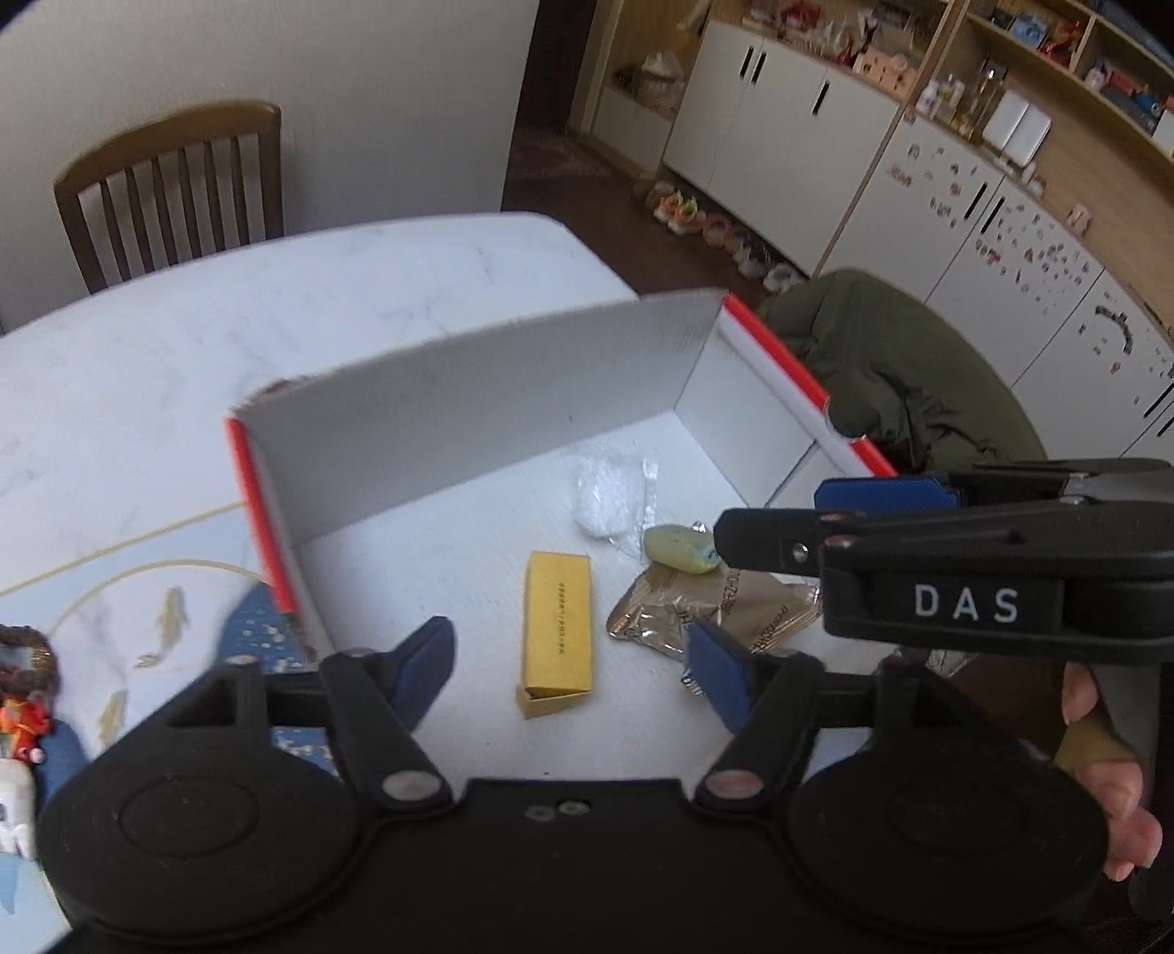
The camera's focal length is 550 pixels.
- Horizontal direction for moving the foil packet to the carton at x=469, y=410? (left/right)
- left
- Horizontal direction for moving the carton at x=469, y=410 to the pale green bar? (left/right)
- right
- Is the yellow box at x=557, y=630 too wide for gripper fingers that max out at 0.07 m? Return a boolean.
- false
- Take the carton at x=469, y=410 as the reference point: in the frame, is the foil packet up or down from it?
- down
